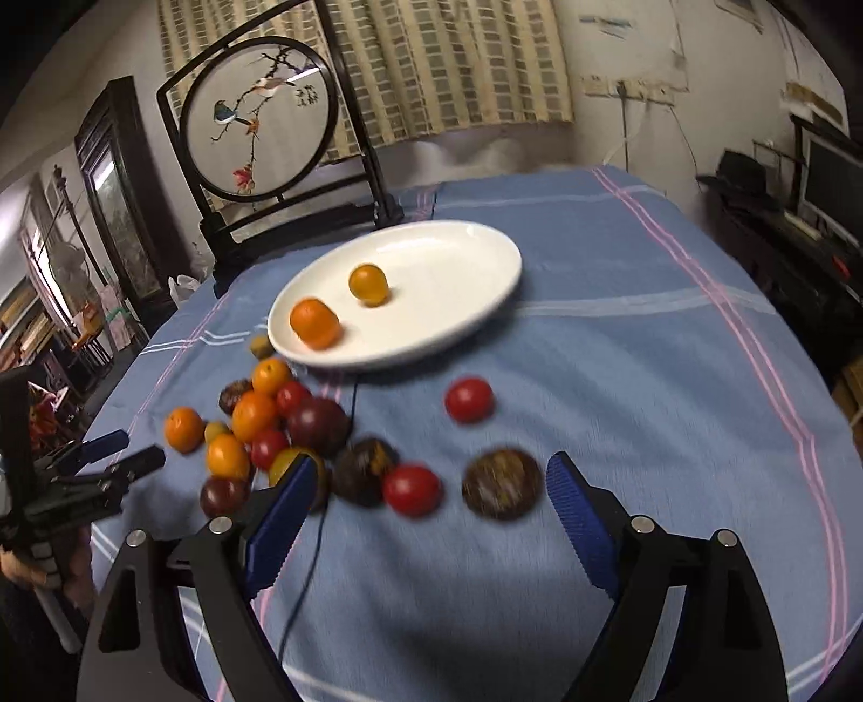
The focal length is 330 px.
### From this photo, how wide is the red cherry tomato at pixel [468, 400]?
(A) 18 millimeters
(B) 50 millimeters
(C) 30 millimeters
(C)

### Estimate the real-world distance between the glossy orange fruit at pixel [313, 320] and the red cherry tomato at pixel [468, 400].
(A) 87 millimeters
(B) 157 millimeters
(B)

### farther from camera: the glossy orange fruit at pixel [313, 320] or the red cherry tomato at pixel [468, 400]?
(A) the glossy orange fruit
(B) the red cherry tomato
(A)

